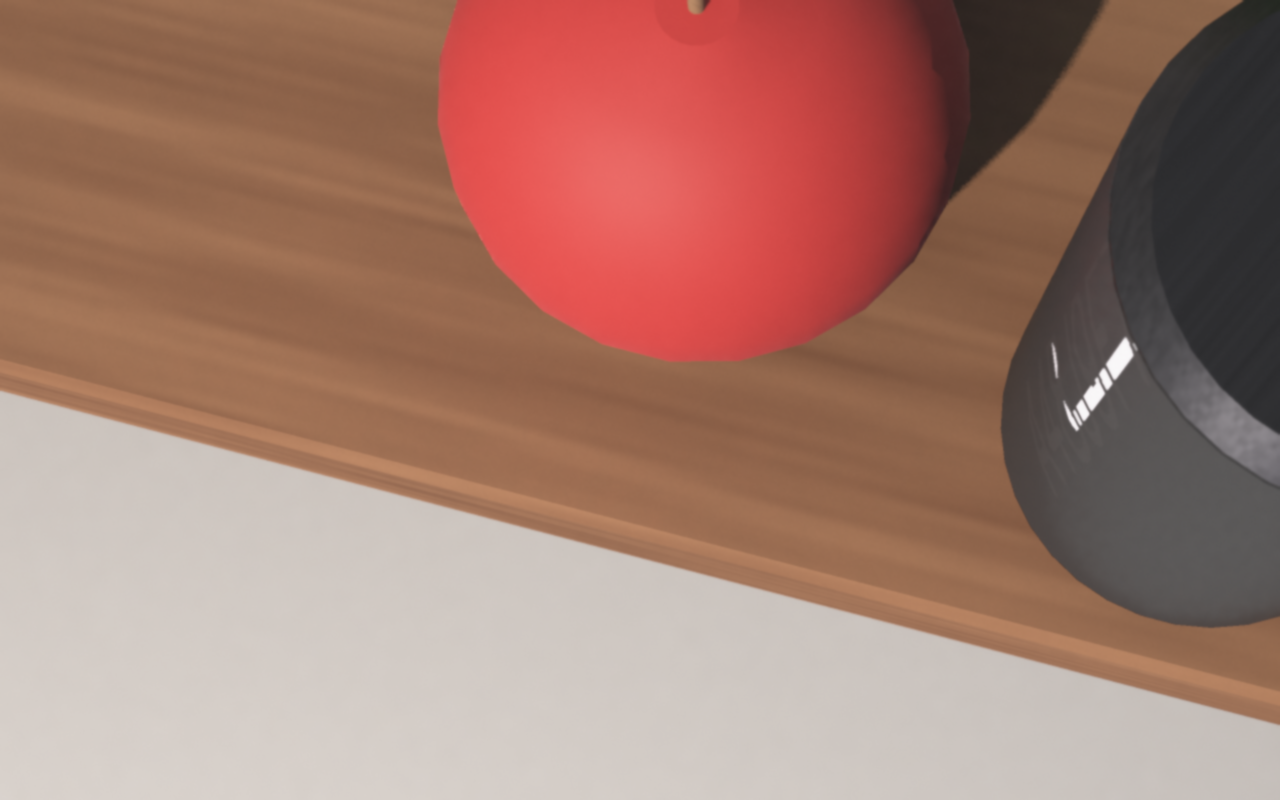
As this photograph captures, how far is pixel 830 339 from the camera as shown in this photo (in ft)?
1.216

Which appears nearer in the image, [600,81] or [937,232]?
[600,81]

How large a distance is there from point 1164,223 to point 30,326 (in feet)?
0.694

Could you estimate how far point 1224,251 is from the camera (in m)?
0.245

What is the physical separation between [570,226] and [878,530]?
0.279 ft

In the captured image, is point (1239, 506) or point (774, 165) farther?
point (774, 165)

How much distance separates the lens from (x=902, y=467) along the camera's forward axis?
14.39 inches

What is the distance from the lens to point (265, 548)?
1.184m

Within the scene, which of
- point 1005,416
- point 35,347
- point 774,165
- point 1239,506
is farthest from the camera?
point 35,347

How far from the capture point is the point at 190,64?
1.270 feet

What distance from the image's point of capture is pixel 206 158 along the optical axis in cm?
38.3

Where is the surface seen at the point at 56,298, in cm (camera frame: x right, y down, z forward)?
(-10.2, -1.8, 37.9)

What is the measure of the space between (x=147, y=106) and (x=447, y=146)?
0.080m

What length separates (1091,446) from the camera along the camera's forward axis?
0.291 meters

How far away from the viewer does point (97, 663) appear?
1.176 metres

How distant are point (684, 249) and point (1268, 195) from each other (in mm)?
90

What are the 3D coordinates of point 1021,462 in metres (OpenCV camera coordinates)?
(0.060, 0.010, 0.344)

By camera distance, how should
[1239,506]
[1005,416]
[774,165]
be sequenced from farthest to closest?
[1005,416], [774,165], [1239,506]

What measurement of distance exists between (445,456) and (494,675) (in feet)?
2.646

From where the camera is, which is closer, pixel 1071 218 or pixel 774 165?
pixel 774 165

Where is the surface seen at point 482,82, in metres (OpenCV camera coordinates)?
(-0.023, -0.046, 0.317)

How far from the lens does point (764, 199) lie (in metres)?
0.306
